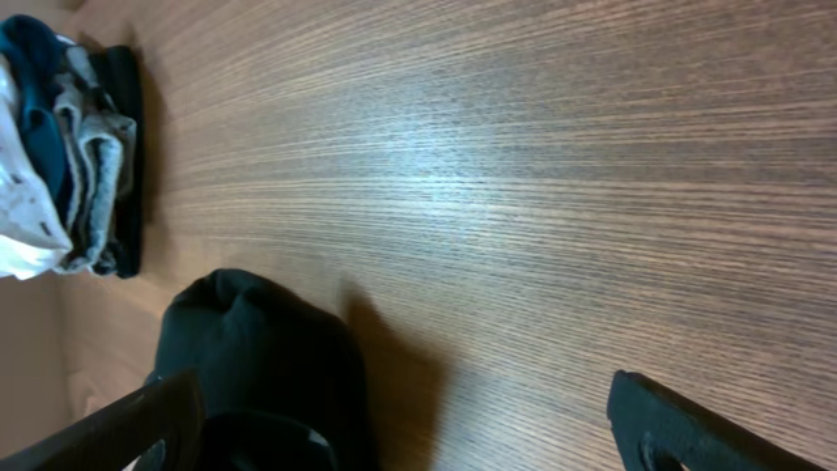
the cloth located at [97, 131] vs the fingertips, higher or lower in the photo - higher
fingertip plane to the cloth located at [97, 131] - 32.5 cm
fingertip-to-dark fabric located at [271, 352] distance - 15.1 cm
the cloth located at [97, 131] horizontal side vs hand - left
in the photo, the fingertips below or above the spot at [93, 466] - above
